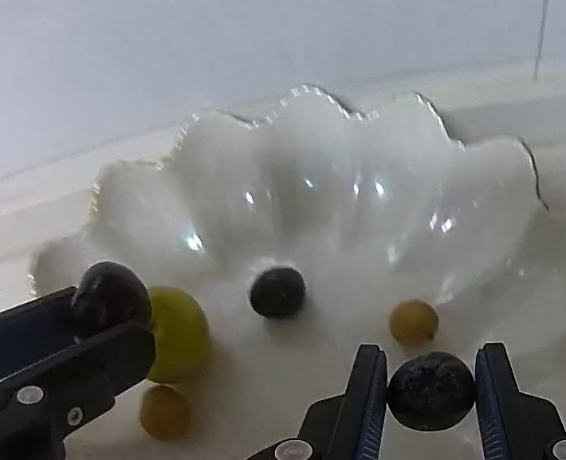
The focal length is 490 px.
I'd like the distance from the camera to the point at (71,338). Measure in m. Approx. 0.149 metres
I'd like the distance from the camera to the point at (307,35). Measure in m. Approx. 0.263 metres
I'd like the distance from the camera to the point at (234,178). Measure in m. Approx. 0.289 metres
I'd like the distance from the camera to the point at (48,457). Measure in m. Approx. 0.088 metres
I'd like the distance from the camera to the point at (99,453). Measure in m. Approx. 0.217 metres
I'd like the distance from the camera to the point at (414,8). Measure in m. Approx. 0.249 metres
